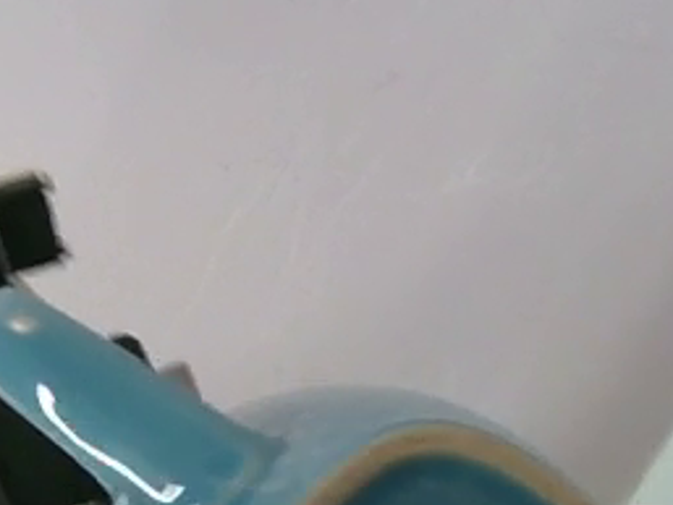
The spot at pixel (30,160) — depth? 690 mm
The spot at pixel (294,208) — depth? 717 mm
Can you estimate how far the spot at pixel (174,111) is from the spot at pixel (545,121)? 253 mm
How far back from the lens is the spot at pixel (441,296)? 740 mm
